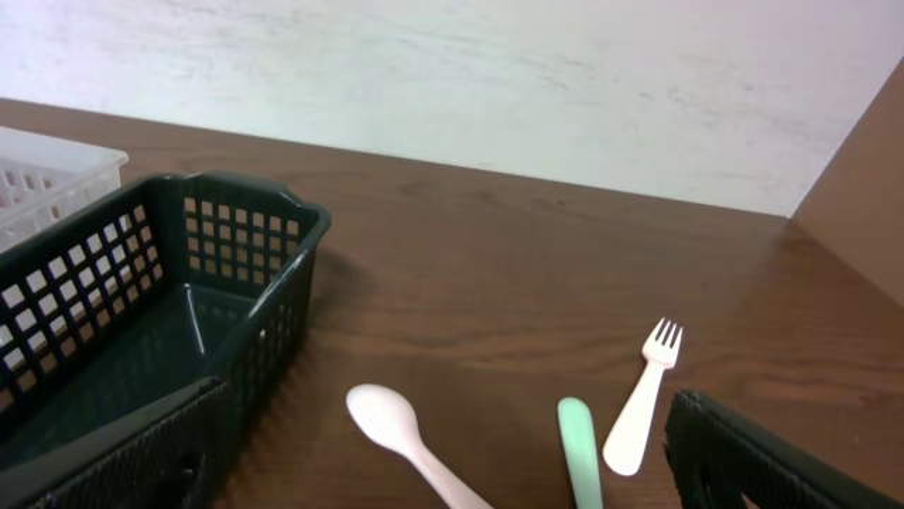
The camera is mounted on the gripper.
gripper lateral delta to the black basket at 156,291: left: 20.3 cm
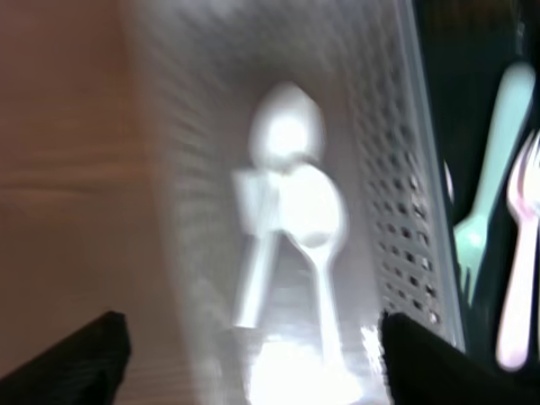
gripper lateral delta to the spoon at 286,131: right: 2.7 cm
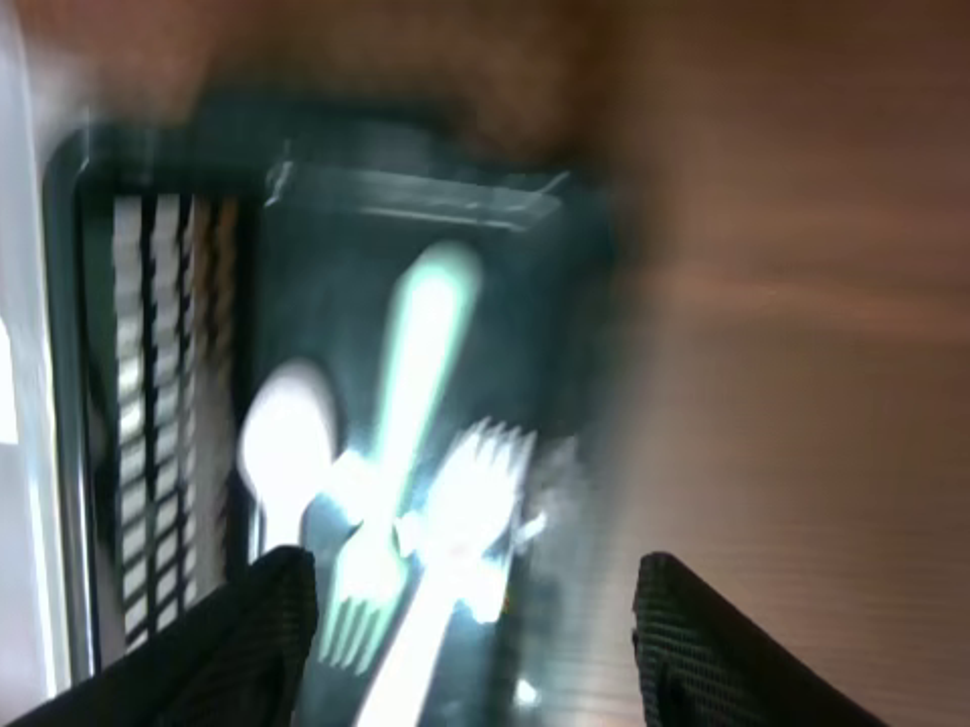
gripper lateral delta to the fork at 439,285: left: 1.3 cm
